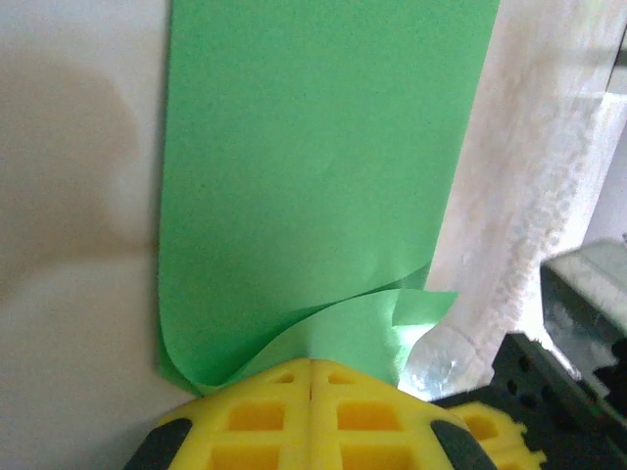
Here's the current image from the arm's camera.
Query: In terms of depth, which comes first from the camera: the surface at x=603, y=219 or the surface at x=228, y=399? Tell me briefly.
Result: Going with the surface at x=228, y=399.
Query: In terms of depth, which comes first from the camera: the surface at x=178, y=342 or the surface at x=477, y=350? Tell me briefly.
Result: Going with the surface at x=178, y=342.
Query: In terms of depth, which comes first from the camera: the surface at x=153, y=336 or the surface at x=358, y=302? Tell me briefly.
Result: Going with the surface at x=153, y=336.
Query: For this image, is the surface at x=223, y=339 less than 20 centimetres away from the camera? (yes/no)
Result: Yes.
Query: Distance, the surface at x=603, y=219 to the surface at x=178, y=342? Tell me briefly.
Result: It's about 65.5 centimetres.
